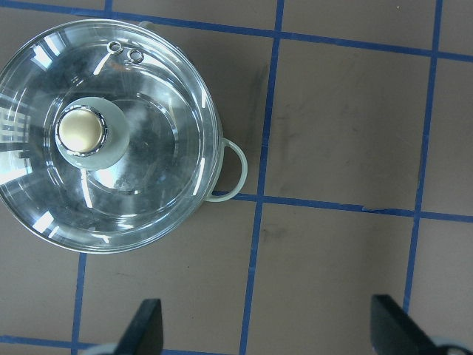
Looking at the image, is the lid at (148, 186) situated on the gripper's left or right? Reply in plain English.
The lid at (148, 186) is positioned to the gripper's left.
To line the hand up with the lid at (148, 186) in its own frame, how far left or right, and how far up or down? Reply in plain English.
The sideways and vertical offset from the gripper's axis to the lid at (148, 186) is 0.122 metres to the left and 0.024 metres up.
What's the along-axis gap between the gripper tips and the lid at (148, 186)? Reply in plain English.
Along the tool axis, the lid at (148, 186) sits beyond the tool tip by 0.261 metres.
